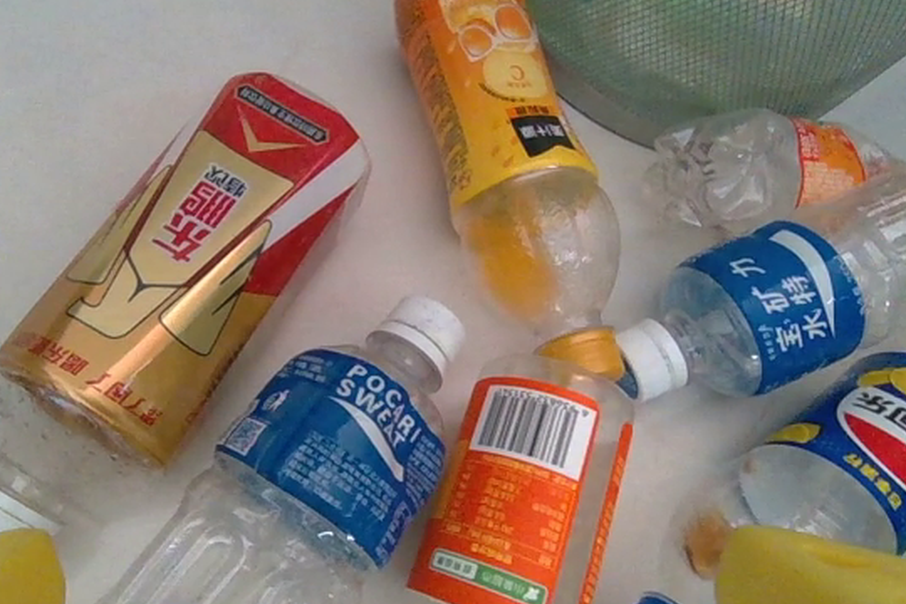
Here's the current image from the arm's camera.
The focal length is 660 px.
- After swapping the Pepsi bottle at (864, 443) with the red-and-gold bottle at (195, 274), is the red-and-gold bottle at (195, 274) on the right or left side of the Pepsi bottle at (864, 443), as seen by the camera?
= right
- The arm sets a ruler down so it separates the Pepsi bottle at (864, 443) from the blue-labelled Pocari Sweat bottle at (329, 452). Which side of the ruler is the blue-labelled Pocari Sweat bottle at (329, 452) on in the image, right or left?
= left
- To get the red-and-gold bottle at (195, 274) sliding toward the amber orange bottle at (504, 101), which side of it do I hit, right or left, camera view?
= left
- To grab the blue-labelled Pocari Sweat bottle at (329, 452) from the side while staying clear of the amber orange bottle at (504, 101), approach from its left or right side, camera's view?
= left
